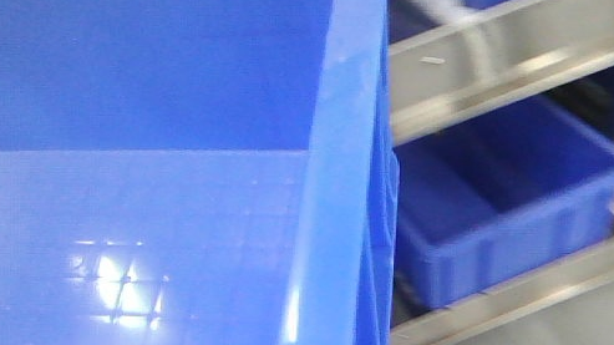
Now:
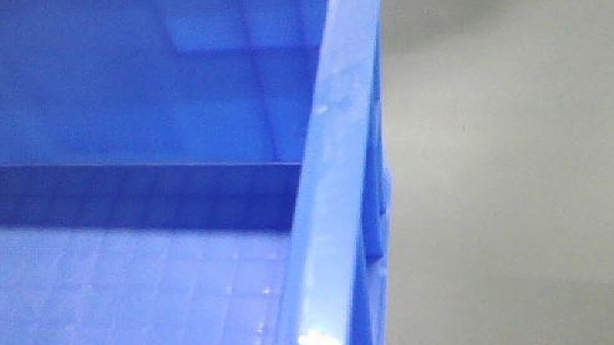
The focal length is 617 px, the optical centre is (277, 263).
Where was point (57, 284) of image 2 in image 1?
[64, 277]
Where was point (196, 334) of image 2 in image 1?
[202, 327]
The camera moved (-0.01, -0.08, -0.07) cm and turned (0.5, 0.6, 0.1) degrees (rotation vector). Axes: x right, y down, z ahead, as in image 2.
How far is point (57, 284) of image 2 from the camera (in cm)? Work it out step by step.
In image 1: (64, 277)
Lens distortion: small
Without the rotation = (64, 277) rotated by (-0.5, -0.6, -0.1) degrees = (57, 283)
Disparity in y = 283 - 284 = -1 px, too small to triangulate
Depth by eye ≈ 34.6 cm
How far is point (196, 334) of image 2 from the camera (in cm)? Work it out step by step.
In image 1: (202, 327)
Lens distortion: small
Without the rotation = (202, 327) rotated by (-0.5, -0.6, -0.1) degrees = (195, 333)
Disparity in x = 195 - 196 = -1 px, too small to triangulate
Depth by eye ≈ 32.2 cm
